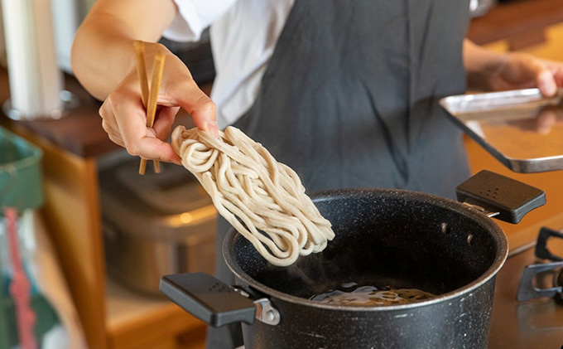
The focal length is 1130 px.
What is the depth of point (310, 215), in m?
0.99
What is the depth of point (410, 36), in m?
1.36
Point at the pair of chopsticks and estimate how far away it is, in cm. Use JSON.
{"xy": [146, 92], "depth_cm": 95.1}
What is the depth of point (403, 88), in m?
1.39
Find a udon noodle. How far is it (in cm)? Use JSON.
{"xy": [255, 192], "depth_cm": 99.3}
